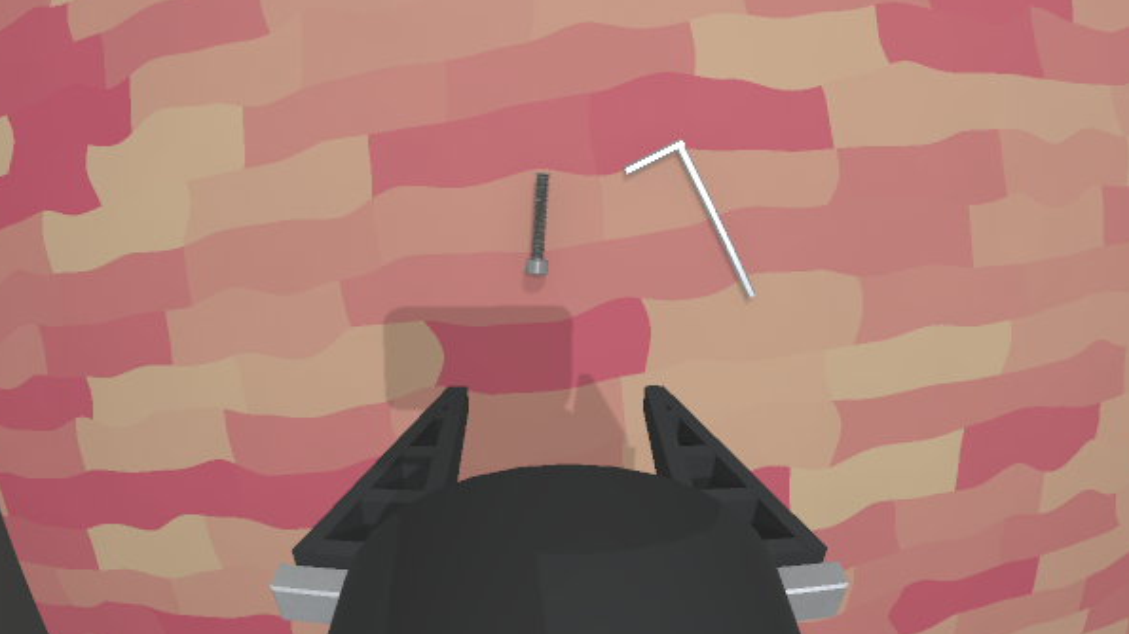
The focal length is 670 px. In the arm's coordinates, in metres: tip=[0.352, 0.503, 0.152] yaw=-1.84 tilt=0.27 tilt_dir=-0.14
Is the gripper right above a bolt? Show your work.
Bolt: pixel (539, 230)
Spot straight below the gripper: (562, 310)
Error right in the picture ≈ -0.010 m
Error up in the picture ≈ 0.035 m
Picture right, in the arm's axes = (cos(yaw), sin(yaw)) = (cos(-1.84), sin(-1.84)) = (-0.266, -0.964)
Picture up, in the arm's axes = (-sin(yaw), cos(yaw)) = (0.964, -0.266)
Move = error right * picture right + error up * picture up = -0.010 * (-0.266, -0.964) + 0.035 * (0.964, -0.266) = (0.036, 0.000) m
Goal = tip + move = (0.352, 0.503) + (0.036, 0.000) = (0.388, 0.503) m
Length of the move = sqrt(0.036^2 + 0.000^2) = 0.036 m
Lined up (within 0.02 m)? 0.036 >= 0.02, so no
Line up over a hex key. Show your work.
Hex key: pixel (704, 200)
Spot straight below the gripper: (562, 310)
Error right in the picture ≈ 0.059 m
Error up in the picture ≈ 0.047 m
Picture right, in the arm's axes = (cos(yaw), sin(yaw)) = (cos(-1.84), sin(-1.84)) = (-0.266, -0.964)
Picture up, in the arm's axes = (-sin(yaw), cos(yaw)) = (0.964, -0.266)
Move = error right * picture right + error up * picture up = 0.059 * (-0.266, -0.964) + 0.047 * (0.964, -0.266) = (0.030, -0.069) m
Goal = tip + move = (0.352, 0.503) + (0.030, -0.069) = (0.382, 0.434) m
Length of the move = sqrt(0.030^2 + (-0.069)^2) = 0.075 m
Already lined up (within 0.02 m)? 0.075 >= 0.02, so no
